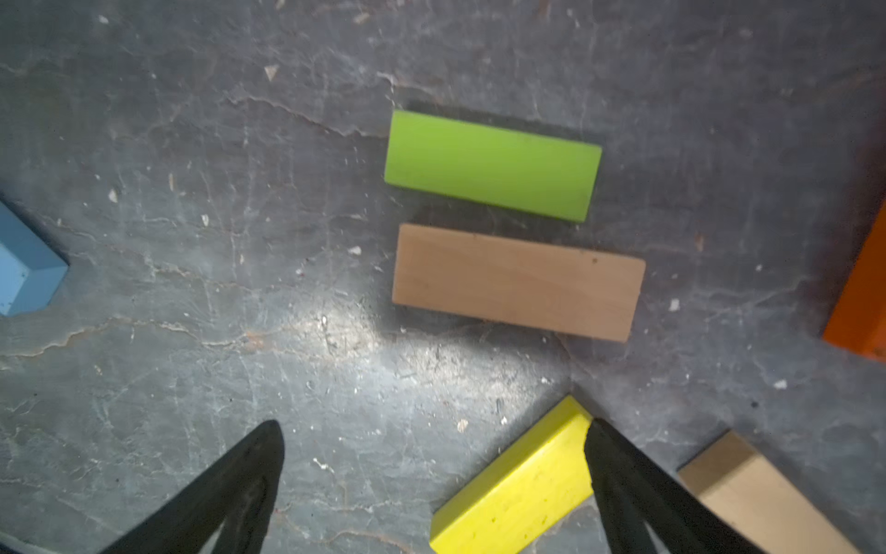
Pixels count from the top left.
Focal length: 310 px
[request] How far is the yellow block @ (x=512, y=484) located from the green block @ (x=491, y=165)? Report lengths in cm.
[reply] 12cm
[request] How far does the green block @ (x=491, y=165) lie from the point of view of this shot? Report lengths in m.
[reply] 0.12m
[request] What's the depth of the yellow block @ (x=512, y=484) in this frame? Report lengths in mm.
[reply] 133mm
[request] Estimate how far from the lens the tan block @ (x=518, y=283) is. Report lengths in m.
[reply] 0.12m
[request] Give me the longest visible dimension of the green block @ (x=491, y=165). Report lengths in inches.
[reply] 3in
